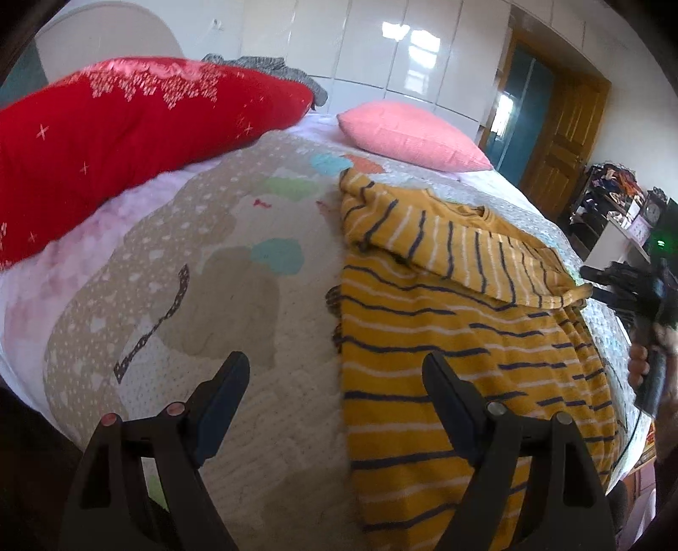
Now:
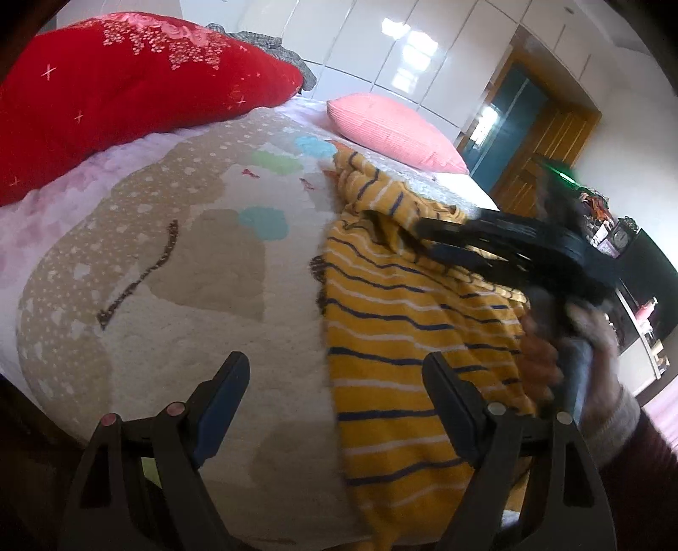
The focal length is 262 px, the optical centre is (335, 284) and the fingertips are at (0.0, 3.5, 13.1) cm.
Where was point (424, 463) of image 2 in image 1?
[447, 504]
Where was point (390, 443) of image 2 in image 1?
[409, 487]
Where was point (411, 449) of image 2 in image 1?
[435, 494]
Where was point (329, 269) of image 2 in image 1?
[344, 302]
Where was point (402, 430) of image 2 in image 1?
[425, 473]
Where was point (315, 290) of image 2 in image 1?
[331, 326]
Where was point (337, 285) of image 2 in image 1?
[354, 319]
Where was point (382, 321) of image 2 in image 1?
[405, 354]
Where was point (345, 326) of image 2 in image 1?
[363, 366]
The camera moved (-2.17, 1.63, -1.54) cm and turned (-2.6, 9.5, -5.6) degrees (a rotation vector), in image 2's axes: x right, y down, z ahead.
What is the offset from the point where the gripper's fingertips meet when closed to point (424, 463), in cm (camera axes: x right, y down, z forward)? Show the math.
In image 1: (447, 504)
Lens distortion: too large to triangulate
Estimated depth ≈ 13.5 cm
Right of the camera ≈ 5.8 cm
Down from the camera ≈ 11.7 cm
From the fingertips = (right, down, depth) − fingertips = (5.8, 11.7, 13.5) − (0.0, 3.5, 13.1) = (5.8, 8.2, 0.4) cm
Between the fingers? no
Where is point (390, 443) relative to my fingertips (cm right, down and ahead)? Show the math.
In image 1: (409, 487)
Lens distortion: too large to triangulate
Estimated depth ≈ 13.6 cm
Right of the camera ≈ 3.3 cm
Down from the camera ≈ 9.7 cm
From the fingertips = (right, down, depth) − fingertips = (3.3, 9.7, 13.6) − (0.0, 3.5, 13.1) = (3.3, 6.2, 0.5) cm
Between the fingers? no
